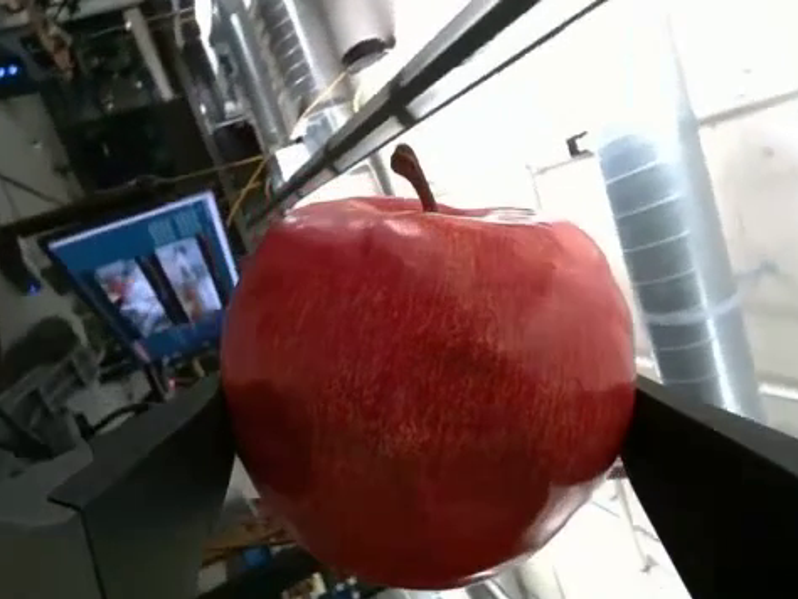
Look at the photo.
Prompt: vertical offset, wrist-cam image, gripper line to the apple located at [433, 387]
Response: 1.7 centimetres up

